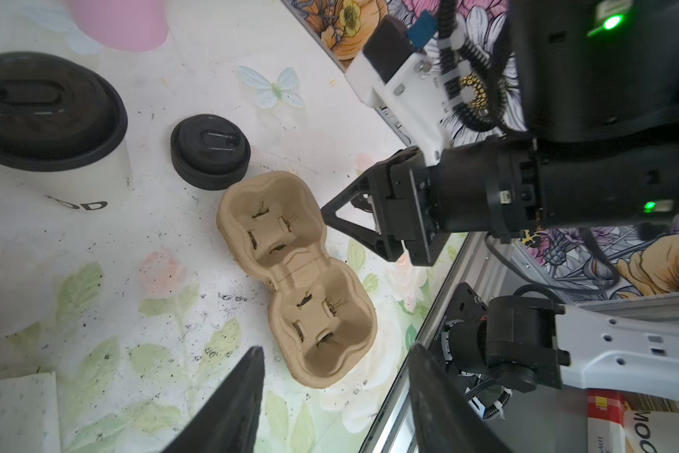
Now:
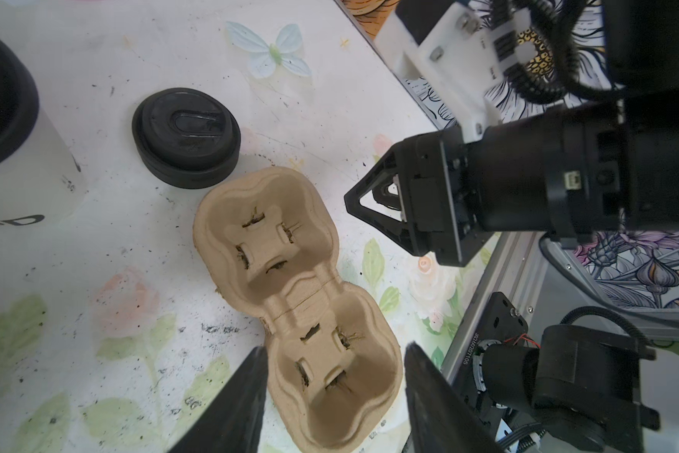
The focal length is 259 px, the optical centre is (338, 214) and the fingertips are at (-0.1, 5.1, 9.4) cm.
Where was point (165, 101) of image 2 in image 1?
[196, 123]
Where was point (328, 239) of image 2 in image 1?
[318, 225]
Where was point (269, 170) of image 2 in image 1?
[274, 173]
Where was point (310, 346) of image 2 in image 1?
[304, 311]
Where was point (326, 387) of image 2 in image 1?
[317, 344]
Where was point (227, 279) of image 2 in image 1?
[243, 248]
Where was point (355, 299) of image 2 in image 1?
[339, 271]
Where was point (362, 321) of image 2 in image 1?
[345, 288]
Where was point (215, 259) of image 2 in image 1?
[235, 234]
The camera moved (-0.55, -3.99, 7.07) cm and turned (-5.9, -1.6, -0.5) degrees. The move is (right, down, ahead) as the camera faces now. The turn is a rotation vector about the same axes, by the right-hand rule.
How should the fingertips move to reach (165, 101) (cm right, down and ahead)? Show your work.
Same point in image 1: (196, 123)
Lens distortion: small
With the camera's turn undone = (196, 123) rotated by (5.9, 1.6, 0.5) degrees = (200, 92)
Shift in x = 200 - 165 = 35 px
Pixels from centre = 200 - 338 = -138 px
Depth = (focal length × move right - pixels from centre × move ahead) / shift = (259 × (-0.55) - (-138) × 7.07) / 35 = (-142.45 - (-975.66)) / 35 = 833.21 / 35 = 23.8 cm
Right of the camera ≈ -15.8 cm
Down from the camera ≈ -9.7 cm
Offset = (right, down, depth) - fingertips = (-15.8, -9.7, 23.8) - (-0.1, 5.1, 9.4) = (-15.7, -14.8, 14.4) cm
Between the fingers? no
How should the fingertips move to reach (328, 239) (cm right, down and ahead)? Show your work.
Same point in image 1: (318, 225)
Lens distortion: small
With the camera's turn undone = (318, 225) rotated by (5.9, 1.6, 0.5) degrees = (325, 198)
Shift in y = 198 - 239 = -41 px
Pixels from centre = 198 - 214 = -16 px
Depth = (focal length × move down - pixels from centre × move ahead) / shift = (259 × (-3.99) - (-16) × 7.07) / (-41) = (-1033.41 - (-113.12)) / (-41) = -920.29 / (-41) = 22.4 cm
Right of the camera ≈ -0.8 cm
Down from the camera ≈ 2.0 cm
Offset = (right, down, depth) - fingertips = (-0.8, 2.0, 22.4) - (-0.1, 5.1, 9.4) = (-0.7, -3.1, 13.0) cm
Between the fingers? no
